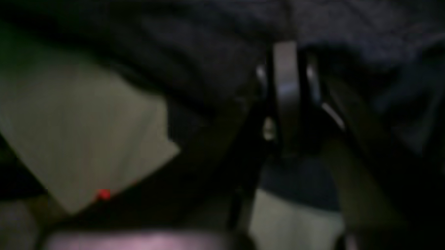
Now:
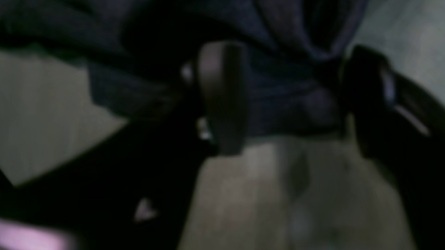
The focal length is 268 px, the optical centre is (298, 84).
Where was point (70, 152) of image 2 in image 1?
[124, 181]
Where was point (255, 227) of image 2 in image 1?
out of view
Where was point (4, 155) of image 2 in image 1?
[42, 163]
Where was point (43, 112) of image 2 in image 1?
[97, 135]
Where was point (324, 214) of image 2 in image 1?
out of view
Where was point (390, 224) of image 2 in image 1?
out of view
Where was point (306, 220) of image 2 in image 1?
out of view
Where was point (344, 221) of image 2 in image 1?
out of view
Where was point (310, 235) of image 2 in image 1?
out of view
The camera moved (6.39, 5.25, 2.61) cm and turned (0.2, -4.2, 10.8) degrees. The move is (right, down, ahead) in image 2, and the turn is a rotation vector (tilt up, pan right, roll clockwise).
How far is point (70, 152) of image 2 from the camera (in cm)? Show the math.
In image 1: (124, 181)
Lens distortion: small
Without the rotation = (124, 181) rotated by (-0.2, 4.2, -10.8) degrees = (170, 206)
Shift in x = 170 - 70 = 100 px
Pixels from centre = 170 - 298 = -128 px
Depth = (focal length * move right - pixels from centre * move ahead) / shift = (268 * 6.39 - (-128) * 2.61) / 100 = (1712.52 - (-334.08)) / 100 = 2046.6 / 100 = 20.5 cm
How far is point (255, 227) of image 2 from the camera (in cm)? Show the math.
In image 1: out of view, so can't triangulate
Depth by eye ~ 13.7 cm
